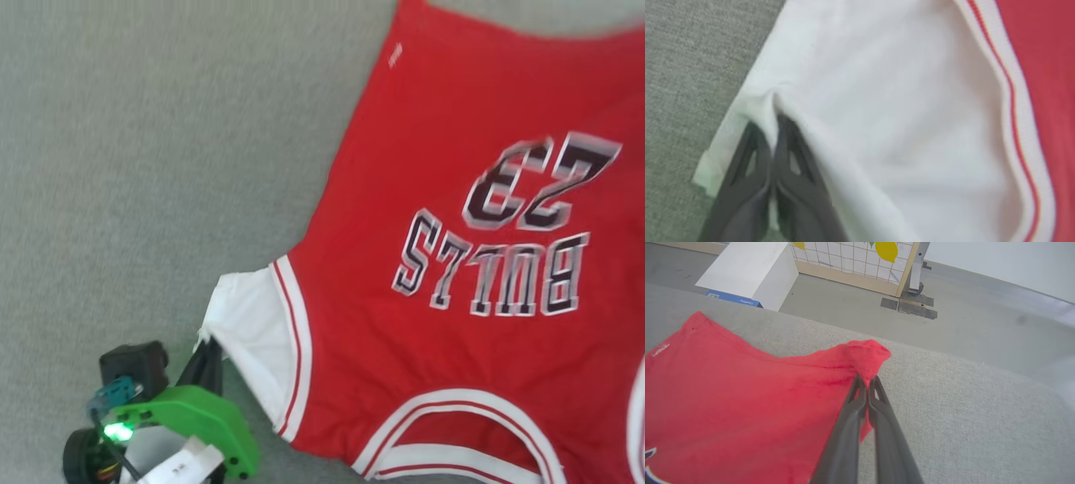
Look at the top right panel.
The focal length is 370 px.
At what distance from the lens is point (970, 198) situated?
0.124 m

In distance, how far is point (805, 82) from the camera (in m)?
0.112

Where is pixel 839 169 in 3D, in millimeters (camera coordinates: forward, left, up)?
(99, 6, -12)

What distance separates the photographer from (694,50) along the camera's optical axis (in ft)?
0.354

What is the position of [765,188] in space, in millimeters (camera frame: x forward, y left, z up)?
(77, 20, -14)

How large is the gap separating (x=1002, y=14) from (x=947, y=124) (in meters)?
0.047

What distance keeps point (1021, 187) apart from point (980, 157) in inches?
0.59

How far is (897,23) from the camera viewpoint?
0.130 m

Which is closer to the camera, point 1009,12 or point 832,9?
point 832,9

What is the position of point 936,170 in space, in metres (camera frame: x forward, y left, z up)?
(0.121, -0.022, -0.015)

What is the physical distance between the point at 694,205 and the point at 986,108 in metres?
0.096

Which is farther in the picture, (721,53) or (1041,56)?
(1041,56)

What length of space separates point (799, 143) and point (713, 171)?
30 mm

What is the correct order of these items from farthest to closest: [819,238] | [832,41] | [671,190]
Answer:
[832,41]
[671,190]
[819,238]

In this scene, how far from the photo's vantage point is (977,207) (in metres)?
0.125

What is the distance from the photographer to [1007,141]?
0.431 ft

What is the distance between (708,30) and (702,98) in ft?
0.075

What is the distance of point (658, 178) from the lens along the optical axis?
98 millimetres

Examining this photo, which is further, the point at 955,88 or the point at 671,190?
the point at 955,88

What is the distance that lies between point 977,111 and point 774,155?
73mm

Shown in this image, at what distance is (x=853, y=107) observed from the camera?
11.7 centimetres

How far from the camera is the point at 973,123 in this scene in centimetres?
12.9

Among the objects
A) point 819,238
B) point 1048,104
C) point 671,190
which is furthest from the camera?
point 1048,104
